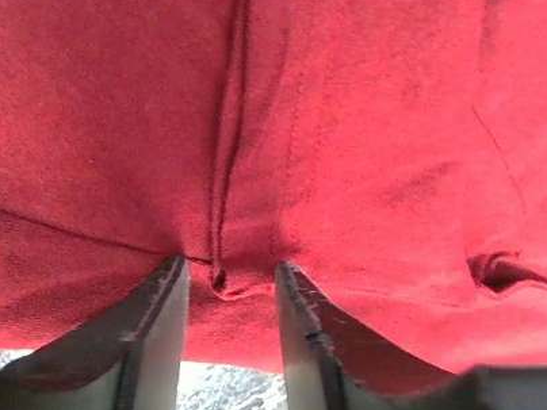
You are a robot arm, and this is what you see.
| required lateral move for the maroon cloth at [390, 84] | Right. |
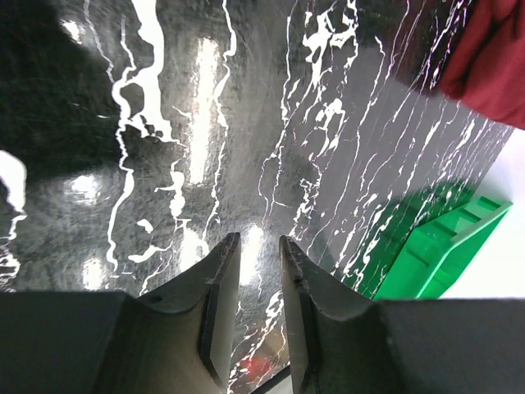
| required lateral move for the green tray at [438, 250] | Right. |
